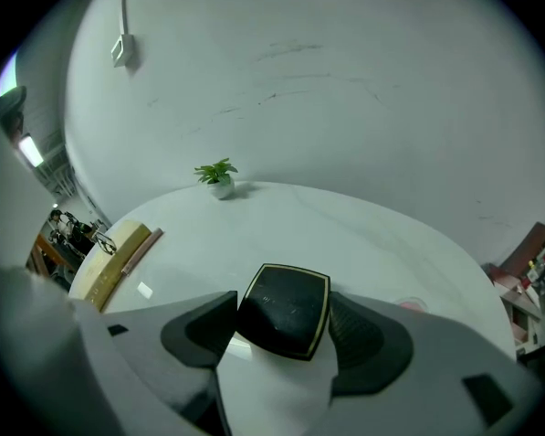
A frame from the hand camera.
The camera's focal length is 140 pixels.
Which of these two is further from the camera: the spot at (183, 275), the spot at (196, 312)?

the spot at (183, 275)

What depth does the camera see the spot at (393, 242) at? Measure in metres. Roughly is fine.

around 0.13 m

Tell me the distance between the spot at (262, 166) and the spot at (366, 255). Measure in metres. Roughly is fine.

around 0.29 m

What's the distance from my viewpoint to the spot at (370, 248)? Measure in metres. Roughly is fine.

around 0.14 m

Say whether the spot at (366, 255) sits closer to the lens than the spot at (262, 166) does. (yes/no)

yes

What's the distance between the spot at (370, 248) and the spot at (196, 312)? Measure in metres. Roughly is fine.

around 0.18 m

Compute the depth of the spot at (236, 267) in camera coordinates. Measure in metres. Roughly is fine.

around 0.16 m

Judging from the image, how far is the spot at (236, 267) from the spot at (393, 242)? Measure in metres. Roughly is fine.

around 0.20 m

